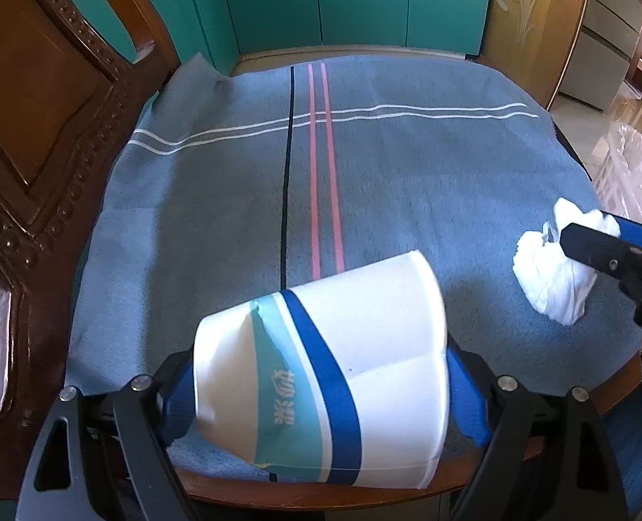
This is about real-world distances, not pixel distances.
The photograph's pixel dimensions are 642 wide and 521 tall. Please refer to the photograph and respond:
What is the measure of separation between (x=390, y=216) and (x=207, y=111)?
23.4cm

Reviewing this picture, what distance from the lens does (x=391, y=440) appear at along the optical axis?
79 millimetres

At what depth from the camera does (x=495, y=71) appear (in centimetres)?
25.8

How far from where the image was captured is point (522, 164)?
193 millimetres

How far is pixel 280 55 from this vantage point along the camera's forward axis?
3.848 feet

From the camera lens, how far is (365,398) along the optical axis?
0.085 m

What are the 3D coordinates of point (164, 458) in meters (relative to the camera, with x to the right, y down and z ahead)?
(-0.034, 0.043, 0.044)

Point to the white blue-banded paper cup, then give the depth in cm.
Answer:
(330, 369), 8.7 cm

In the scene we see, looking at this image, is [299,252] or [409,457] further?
[299,252]

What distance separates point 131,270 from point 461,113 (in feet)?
1.055

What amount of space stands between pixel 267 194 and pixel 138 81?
171mm

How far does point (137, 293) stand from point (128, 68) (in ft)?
0.643

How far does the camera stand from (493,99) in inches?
9.00

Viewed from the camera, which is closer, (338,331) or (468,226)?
(338,331)

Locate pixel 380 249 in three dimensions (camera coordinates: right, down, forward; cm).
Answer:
(3.7, -0.7, 17.4)

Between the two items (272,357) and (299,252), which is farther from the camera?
(299,252)

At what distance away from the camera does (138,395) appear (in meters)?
0.062

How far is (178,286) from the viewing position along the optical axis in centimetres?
17.6
